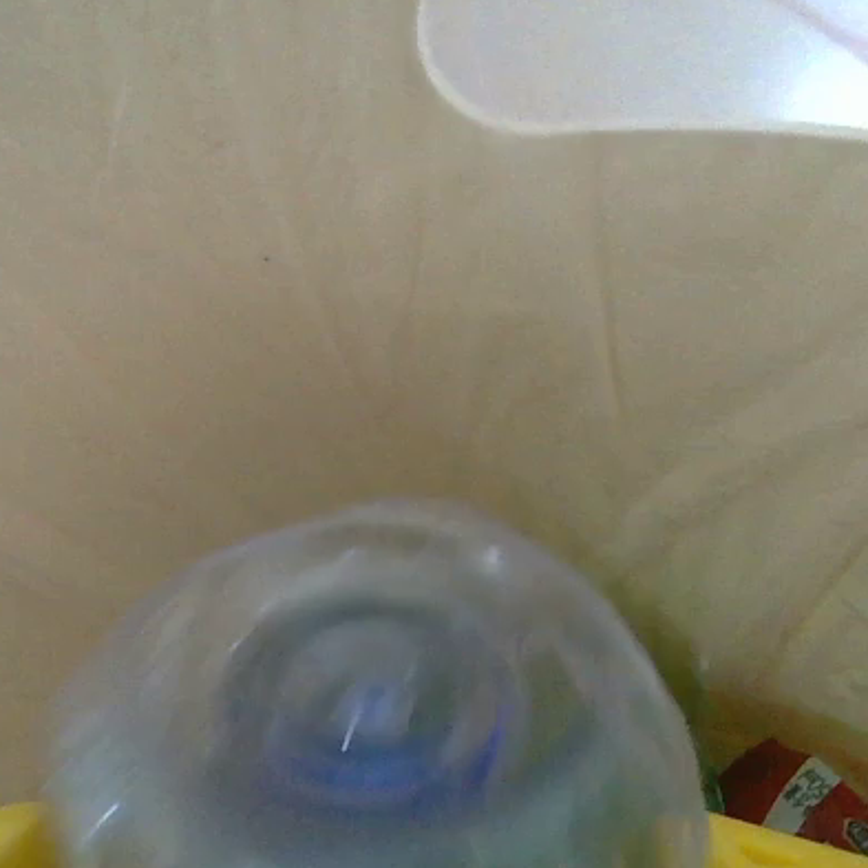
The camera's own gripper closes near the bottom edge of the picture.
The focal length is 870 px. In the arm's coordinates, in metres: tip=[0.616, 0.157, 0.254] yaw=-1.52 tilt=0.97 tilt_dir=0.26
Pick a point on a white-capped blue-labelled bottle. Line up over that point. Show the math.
White-capped blue-labelled bottle: pixel (378, 780)
Where the gripper would land: (360, 852)
Offset right in the picture: about 0.002 m
Offset up in the picture: about 0.007 m
Picture right, in the arm's axes = (cos(yaw), sin(yaw)) = (cos(-1.52), sin(-1.52)) = (0.051, -0.999)
Picture up, in the arm's axes = (-sin(yaw), cos(yaw)) = (0.999, 0.051)
Move = offset right * picture right + offset up * picture up = 0.002 * (0.051, -0.999) + 0.007 * (0.999, 0.051) = (0.007, -0.002) m
Goal = tip + move = (0.616, 0.157) + (0.007, -0.002) = (0.623, 0.155) m
Distance to move = sqrt(0.007^2 + (-0.002)^2) = 0.007 m
Lined up to begin with (within 0.02 m)? 0.007 < 0.02, so yes
